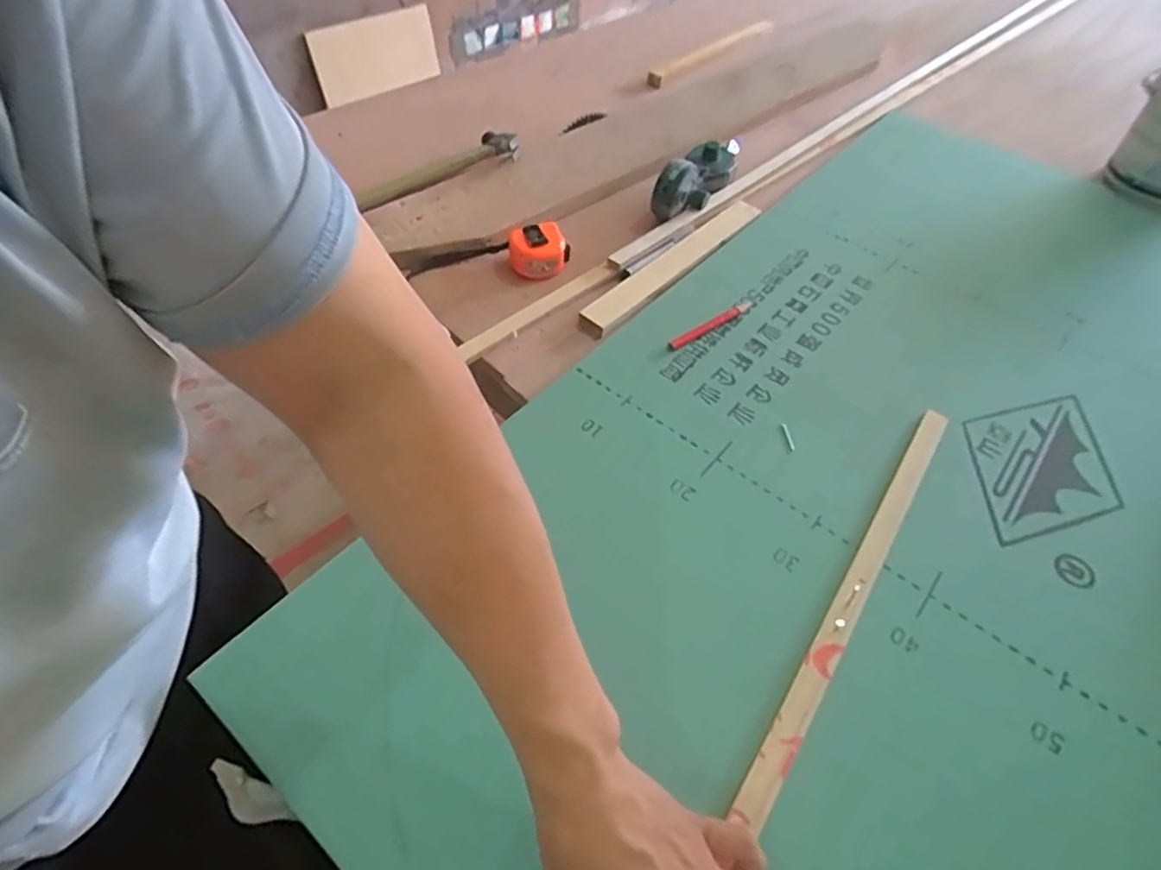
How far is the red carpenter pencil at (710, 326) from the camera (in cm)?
70.8
